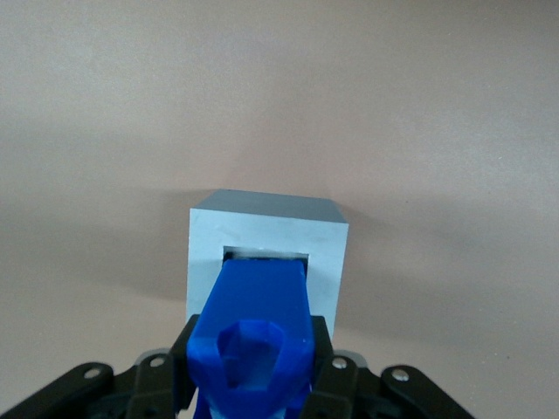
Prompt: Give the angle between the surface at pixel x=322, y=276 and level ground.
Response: 2 deg.

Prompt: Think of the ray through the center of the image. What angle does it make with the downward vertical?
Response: 11 deg.

